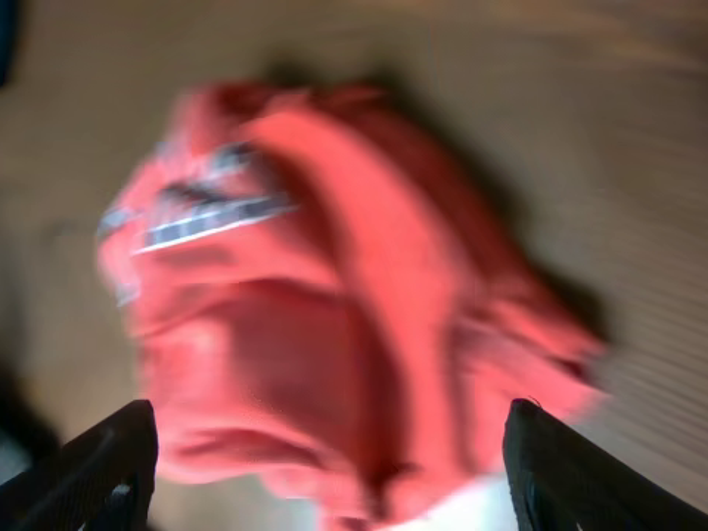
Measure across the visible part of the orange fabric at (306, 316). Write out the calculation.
Actual span ~ 19.7 cm
Endpoints: (167, 141), (447, 493)
Span in the image = sqrt((447 - 167)**2 + (493 - 141)**2) = 450 px
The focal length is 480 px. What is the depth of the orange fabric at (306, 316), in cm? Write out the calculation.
Depth = focal length * actual span / span in the image = 480 * 19.7 / 450 = 21.0 cm
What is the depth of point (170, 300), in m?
0.198
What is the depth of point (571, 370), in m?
0.182
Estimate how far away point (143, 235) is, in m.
0.209
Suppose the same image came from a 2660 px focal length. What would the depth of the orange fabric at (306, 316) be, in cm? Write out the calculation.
Depth = focal length * actual span / span in the image = 2660 * 19.7 / 450 = 116.4 cm
